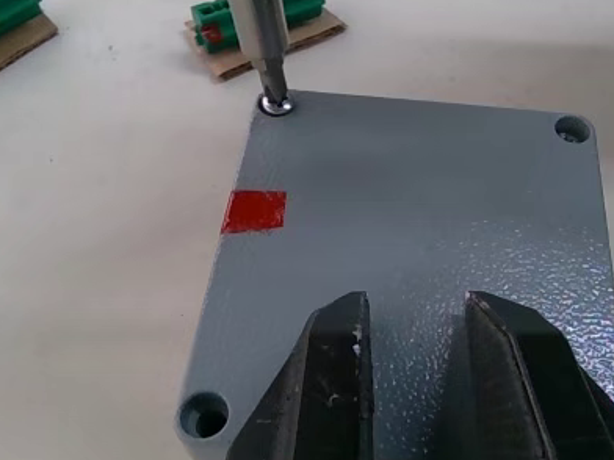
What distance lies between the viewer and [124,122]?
215 millimetres

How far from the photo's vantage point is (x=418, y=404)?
0.093m

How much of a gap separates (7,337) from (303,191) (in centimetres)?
10.1

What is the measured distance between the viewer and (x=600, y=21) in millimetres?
233

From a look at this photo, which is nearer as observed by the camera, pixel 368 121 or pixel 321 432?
pixel 321 432

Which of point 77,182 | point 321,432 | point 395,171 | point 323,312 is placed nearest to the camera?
point 321,432

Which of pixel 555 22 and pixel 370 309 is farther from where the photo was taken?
pixel 555 22

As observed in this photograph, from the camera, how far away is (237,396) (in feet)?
0.316

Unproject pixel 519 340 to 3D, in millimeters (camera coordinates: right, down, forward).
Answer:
(27, 14, 75)

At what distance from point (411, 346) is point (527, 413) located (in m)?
0.035

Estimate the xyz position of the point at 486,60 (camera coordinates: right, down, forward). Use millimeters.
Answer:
(65, -62, 223)

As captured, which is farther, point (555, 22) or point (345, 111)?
point (555, 22)

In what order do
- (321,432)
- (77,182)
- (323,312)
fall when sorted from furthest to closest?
(77,182) → (323,312) → (321,432)

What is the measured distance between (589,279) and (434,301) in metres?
0.028

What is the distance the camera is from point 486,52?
225mm

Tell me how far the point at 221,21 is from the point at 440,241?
13.7cm

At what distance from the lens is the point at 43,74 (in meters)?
0.230

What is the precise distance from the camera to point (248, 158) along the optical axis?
12.4 centimetres

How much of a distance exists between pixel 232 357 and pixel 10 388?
0.295ft

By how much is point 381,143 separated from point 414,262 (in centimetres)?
2.8

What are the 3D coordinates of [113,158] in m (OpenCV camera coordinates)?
(-0.062, -0.023, 0.207)

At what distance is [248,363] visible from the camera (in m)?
0.100

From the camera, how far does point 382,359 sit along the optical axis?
9.8 centimetres
